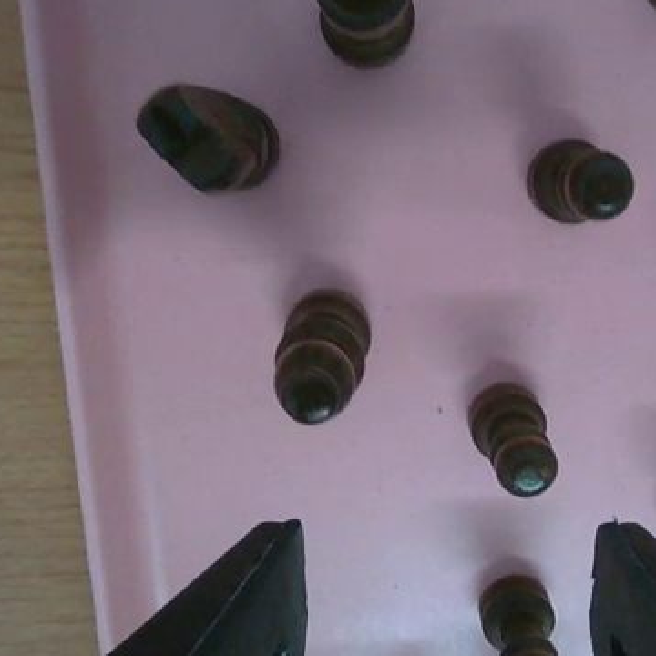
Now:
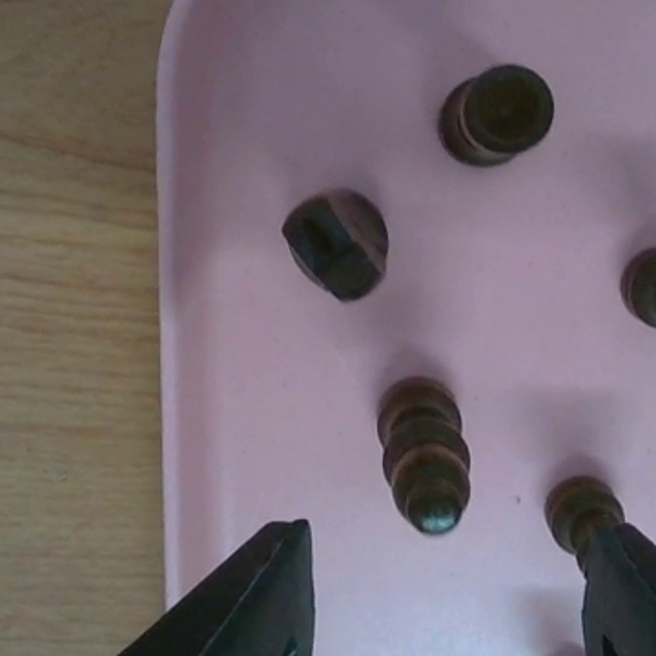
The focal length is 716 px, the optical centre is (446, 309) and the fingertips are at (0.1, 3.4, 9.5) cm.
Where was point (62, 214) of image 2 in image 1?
out of view
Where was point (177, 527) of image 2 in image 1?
[88, 454]
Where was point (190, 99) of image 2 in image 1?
[61, 11]
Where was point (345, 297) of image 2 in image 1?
[207, 188]
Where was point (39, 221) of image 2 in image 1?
out of view
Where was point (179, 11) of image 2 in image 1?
out of view
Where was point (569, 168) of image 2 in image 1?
[459, 62]
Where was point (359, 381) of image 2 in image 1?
[265, 296]
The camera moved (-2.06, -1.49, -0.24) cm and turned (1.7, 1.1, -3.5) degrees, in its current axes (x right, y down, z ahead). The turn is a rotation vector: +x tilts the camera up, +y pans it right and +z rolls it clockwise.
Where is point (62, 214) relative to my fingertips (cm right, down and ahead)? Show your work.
Match in image 1: out of view, so can't triangulate
Depth by eye ~ 13.3 cm
Right of the camera = (x - centre x) * depth / focal length = (62 - 446) * 13.3 / 716 = -7.1 cm
Down from the camera = (y - centre y) * depth / focal length = (214 - 309) * 13.3 / 716 = -1.8 cm
From the fingertips = (right, down, depth) - fingertips = (-7.1, -1.8, 13.3) - (0.1, 3.4, 9.5) = (-7.2, -5.2, 3.8) cm
Between the fingers? no
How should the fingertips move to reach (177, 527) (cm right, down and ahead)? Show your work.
Match in image 1: (88, 454)
Lens distortion: small
Corrected for the turn = (88, 454) rotated by (-1.7, -1.1, 3.5) degrees = (59, 455)
Disparity in x = 59 - 177 = -118 px
Pixels from centre = 59 - 446 = -387 px
Depth = (focal length * move right - pixels from centre * move ahead) / disparity = (716 * (-2.06) - (-387) * (-0.24)) / (-118) = (-1474.96 - 92.88) / (-118) = -1567.84 / (-118) = 13.3 cm
Right of the camera = (x - centre x) * depth / focal length = (177 - 446) * 13.3 / 716 = -5.0 cm
Down from the camera = (y - centre y) * depth / focal length = (527 - 309) * 13.3 / 716 = 4.0 cm
From the fingertips = (right, down, depth) - fingertips = (-5.0, 4.0, 13.3) - (0.1, 3.4, 9.5) = (-5.1, 0.6, 3.8) cm
Between the fingers? no
